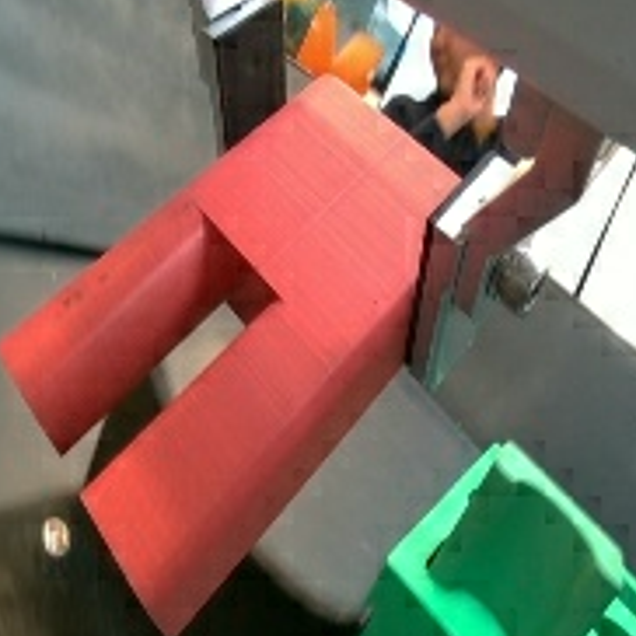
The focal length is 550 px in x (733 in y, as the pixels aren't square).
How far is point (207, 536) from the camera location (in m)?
0.10

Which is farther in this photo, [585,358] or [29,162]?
[585,358]

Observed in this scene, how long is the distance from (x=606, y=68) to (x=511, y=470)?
18.4 centimetres

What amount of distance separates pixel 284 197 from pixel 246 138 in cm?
2.0

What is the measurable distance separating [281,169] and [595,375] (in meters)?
0.47

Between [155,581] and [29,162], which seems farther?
[29,162]

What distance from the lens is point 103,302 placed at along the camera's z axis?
4.94 inches

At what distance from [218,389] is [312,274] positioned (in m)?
0.03

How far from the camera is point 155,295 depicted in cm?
12.9

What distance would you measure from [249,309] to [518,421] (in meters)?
0.47

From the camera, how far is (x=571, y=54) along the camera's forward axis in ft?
0.23

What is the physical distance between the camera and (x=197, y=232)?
0.13 meters

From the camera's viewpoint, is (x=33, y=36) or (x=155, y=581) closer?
(x=155, y=581)

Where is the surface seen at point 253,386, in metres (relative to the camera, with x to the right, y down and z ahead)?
(-0.014, 0.011, 0.115)

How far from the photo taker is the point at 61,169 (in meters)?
0.37

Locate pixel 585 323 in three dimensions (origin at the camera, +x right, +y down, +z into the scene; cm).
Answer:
(26.0, 0.4, 53.2)

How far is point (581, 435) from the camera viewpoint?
1.690 ft

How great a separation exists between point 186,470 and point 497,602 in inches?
7.45

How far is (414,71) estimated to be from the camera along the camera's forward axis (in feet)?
9.29

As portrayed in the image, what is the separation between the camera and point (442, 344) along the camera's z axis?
0.425ft

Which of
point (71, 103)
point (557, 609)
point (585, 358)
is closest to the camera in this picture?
point (557, 609)

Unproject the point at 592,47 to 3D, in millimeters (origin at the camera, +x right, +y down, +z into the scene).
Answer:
(33, -25, 68)

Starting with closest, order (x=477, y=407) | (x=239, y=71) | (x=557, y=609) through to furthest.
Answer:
(x=239, y=71) → (x=557, y=609) → (x=477, y=407)
